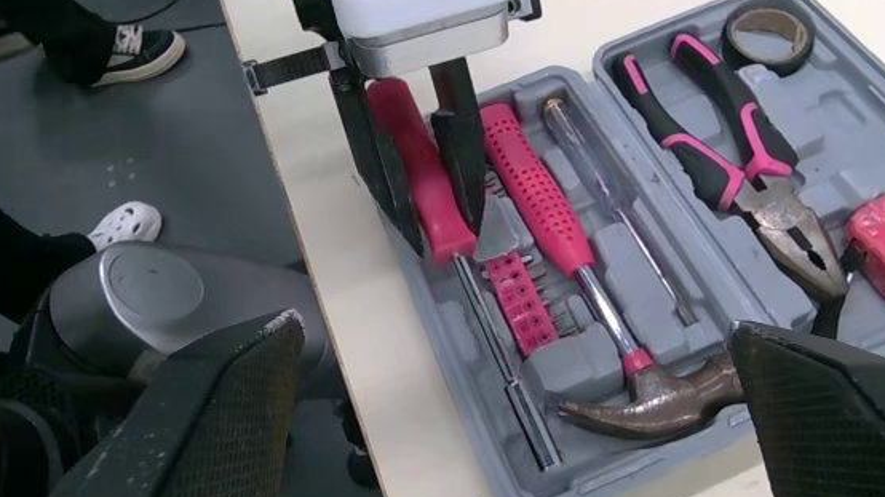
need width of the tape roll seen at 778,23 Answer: About 44 millimeters
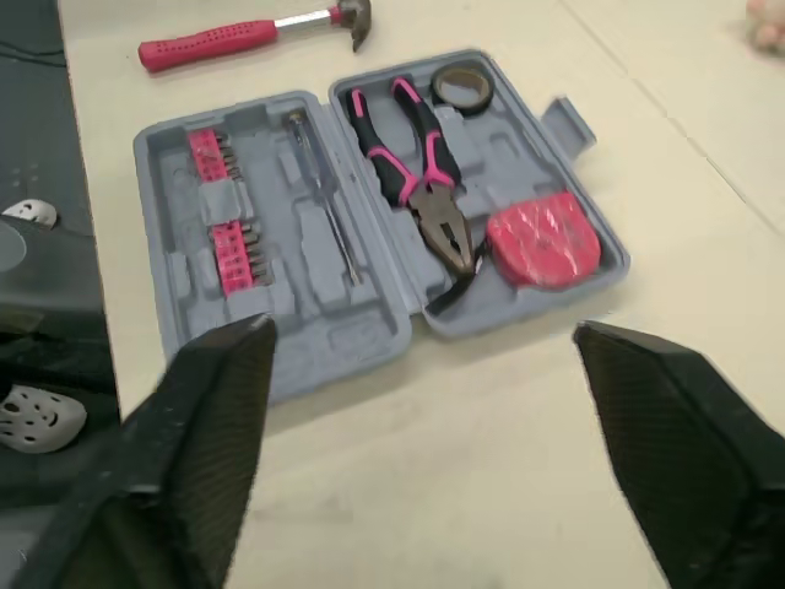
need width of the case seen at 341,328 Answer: About 248 millimeters
